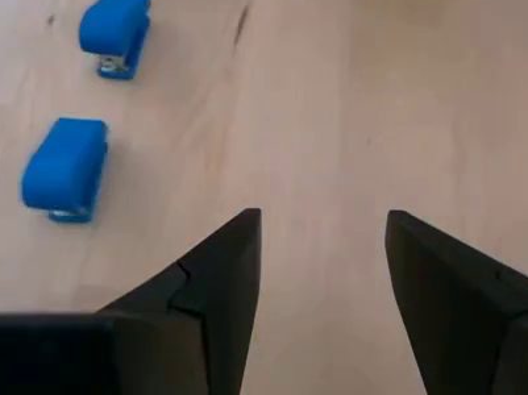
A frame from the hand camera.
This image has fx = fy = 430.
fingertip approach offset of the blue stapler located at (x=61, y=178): 0.038 metres
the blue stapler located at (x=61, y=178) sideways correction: 0.088 metres to the left
